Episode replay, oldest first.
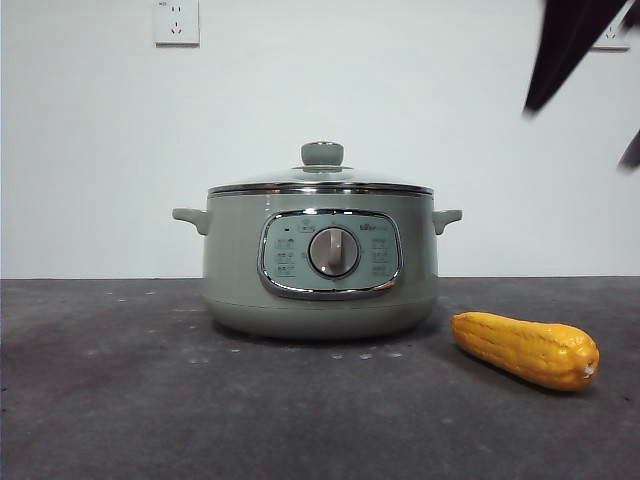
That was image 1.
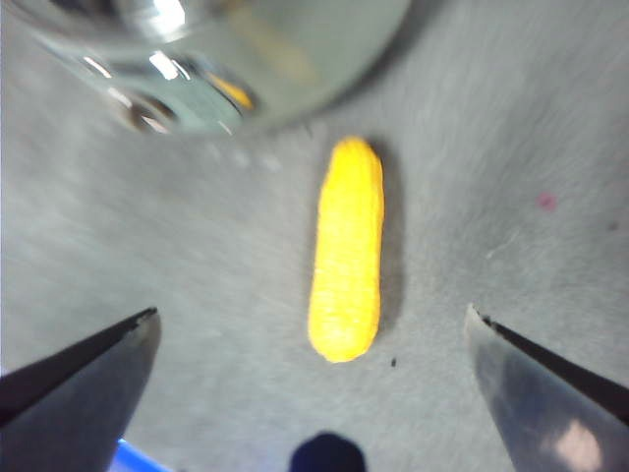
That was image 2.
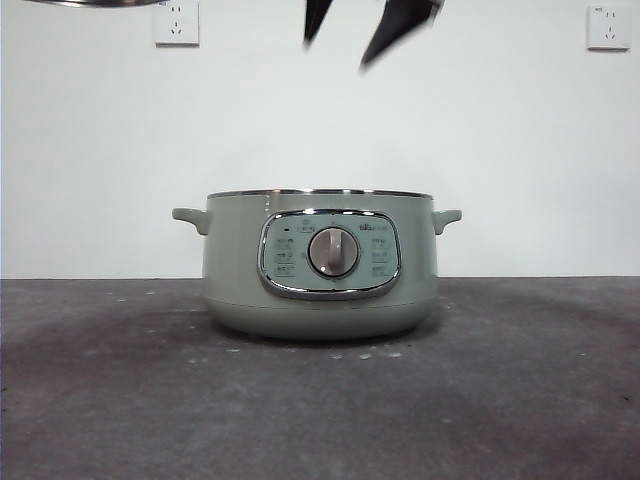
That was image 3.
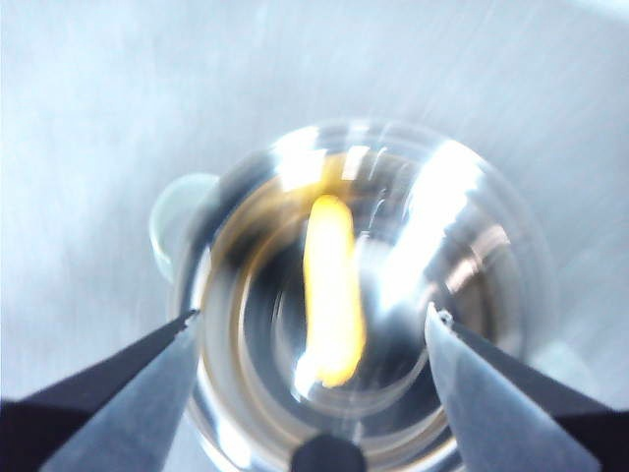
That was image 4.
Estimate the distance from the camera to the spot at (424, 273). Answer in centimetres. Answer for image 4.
37.1
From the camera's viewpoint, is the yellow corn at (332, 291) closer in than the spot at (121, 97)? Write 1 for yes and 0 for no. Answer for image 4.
1
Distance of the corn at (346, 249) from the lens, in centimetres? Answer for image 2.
26.3
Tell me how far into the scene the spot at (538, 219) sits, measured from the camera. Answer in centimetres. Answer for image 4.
41.2
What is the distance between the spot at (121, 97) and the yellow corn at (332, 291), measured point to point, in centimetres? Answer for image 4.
35.2
